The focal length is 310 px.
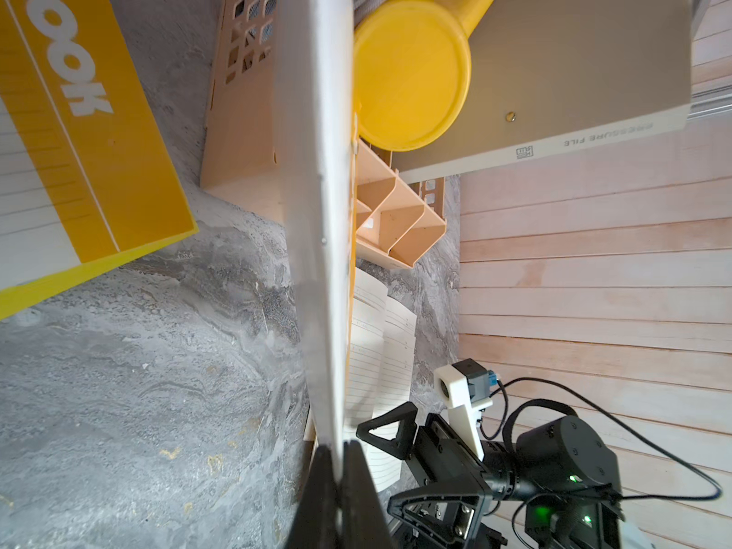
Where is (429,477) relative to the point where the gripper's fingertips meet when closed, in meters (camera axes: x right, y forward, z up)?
(0.076, 0.247, -0.156)

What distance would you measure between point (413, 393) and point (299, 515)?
0.56 metres

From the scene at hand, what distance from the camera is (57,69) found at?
14.0 centimetres

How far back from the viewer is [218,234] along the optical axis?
9.96 inches

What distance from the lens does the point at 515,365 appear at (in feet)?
2.63

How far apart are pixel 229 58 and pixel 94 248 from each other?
0.18 meters

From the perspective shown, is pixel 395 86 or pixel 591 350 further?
pixel 591 350

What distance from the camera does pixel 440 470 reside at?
329mm

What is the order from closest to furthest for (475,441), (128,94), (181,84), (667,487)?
(128,94)
(181,84)
(475,441)
(667,487)

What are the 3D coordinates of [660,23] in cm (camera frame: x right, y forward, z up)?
(20.9, 24.6, 16.9)

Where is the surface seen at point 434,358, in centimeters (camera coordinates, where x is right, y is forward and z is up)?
(14.4, 68.1, -17.2)

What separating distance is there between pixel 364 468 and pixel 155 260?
0.681 feet

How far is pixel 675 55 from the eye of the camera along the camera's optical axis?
24.0 cm

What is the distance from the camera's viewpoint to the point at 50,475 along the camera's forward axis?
6.22 inches

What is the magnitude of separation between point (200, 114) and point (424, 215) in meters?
0.29

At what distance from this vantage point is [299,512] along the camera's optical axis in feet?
0.21

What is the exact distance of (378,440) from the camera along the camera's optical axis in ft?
1.20

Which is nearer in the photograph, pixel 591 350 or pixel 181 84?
pixel 181 84

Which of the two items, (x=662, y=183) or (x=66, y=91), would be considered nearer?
(x=66, y=91)

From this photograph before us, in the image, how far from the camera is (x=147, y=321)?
0.20 meters

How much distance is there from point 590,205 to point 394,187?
0.64 m

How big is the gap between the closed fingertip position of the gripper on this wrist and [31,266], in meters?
0.17

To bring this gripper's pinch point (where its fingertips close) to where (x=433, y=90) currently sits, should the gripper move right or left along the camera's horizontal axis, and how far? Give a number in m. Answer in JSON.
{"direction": "right", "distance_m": 0.056}

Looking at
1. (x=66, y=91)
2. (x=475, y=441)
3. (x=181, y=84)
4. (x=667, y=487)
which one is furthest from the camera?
(x=667, y=487)

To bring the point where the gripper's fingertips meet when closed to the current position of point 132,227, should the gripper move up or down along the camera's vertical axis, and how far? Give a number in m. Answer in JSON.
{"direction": "up", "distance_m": 0.078}

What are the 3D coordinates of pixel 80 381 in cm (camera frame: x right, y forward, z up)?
(-17.5, 17.1, -6.1)

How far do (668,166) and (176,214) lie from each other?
90.7cm
